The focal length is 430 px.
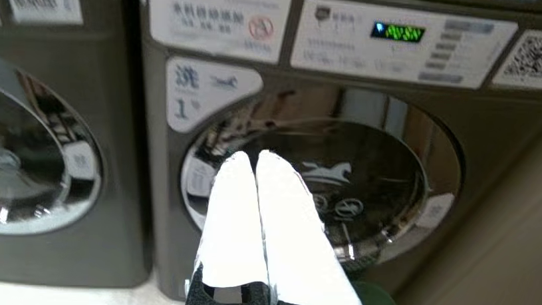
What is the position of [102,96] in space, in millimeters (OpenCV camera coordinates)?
(-287, -95, 714)

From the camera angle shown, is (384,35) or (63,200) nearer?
(384,35)

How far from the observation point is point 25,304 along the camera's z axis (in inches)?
44.42

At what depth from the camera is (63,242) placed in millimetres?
1000

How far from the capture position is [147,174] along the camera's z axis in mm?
921

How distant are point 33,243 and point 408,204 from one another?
0.868 meters

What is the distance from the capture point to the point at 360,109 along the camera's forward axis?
2.263 feet

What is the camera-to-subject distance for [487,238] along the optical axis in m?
0.960

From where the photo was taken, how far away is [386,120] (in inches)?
27.82

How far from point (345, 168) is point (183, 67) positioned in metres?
0.341

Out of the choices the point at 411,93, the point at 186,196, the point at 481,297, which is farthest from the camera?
the point at 481,297

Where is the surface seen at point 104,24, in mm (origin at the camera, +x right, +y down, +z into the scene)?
(-245, -188, 625)

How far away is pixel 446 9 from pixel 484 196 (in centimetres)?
45.8

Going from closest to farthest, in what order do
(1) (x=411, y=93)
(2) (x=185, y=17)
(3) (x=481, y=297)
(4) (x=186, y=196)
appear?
1. (2) (x=185, y=17)
2. (1) (x=411, y=93)
3. (4) (x=186, y=196)
4. (3) (x=481, y=297)

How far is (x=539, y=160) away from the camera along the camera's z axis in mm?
826

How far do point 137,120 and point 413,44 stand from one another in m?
0.481

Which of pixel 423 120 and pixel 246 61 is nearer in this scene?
pixel 246 61

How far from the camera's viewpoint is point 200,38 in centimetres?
60.6

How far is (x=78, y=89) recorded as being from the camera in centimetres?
69.4

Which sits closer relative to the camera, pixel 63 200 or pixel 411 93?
pixel 411 93

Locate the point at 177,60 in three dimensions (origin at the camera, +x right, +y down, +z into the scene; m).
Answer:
(-0.139, -0.133, 0.634)

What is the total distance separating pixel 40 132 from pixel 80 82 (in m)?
0.152

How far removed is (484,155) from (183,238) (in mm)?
619
